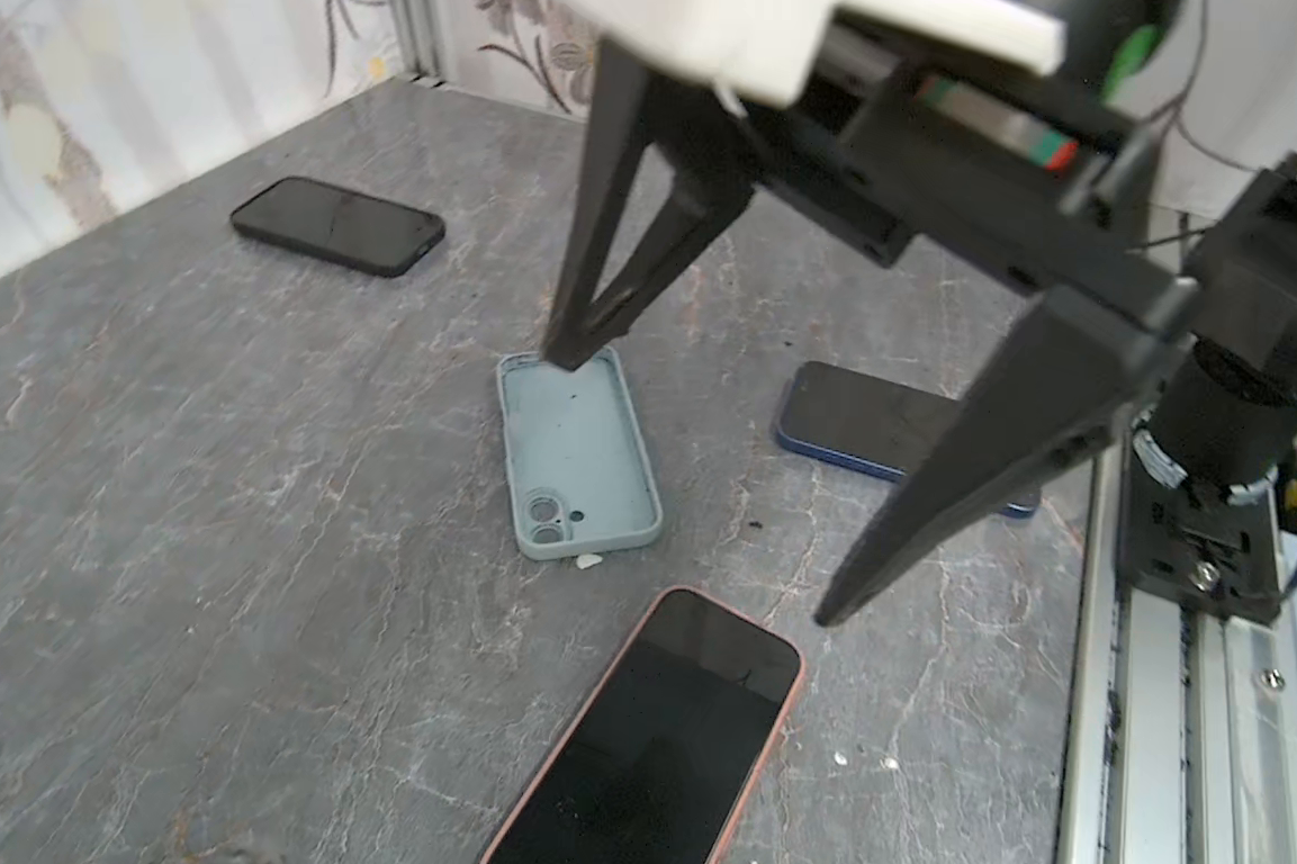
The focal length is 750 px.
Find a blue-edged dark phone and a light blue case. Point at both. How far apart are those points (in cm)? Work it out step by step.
Blue-edged dark phone: at (861, 421), depth ≈ 43.9 cm
Light blue case: at (575, 449), depth ≈ 42.5 cm
Difference across the image ≈ 16.5 cm
Depth difference = 43.9 - 42.5 = 1.4 cm
Distance = √(difference across the image² + depth difference²) = √(16.5² + 1.4²) = 16.6 cm
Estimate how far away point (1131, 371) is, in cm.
12.3
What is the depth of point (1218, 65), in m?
0.567
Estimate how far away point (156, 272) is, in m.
0.525
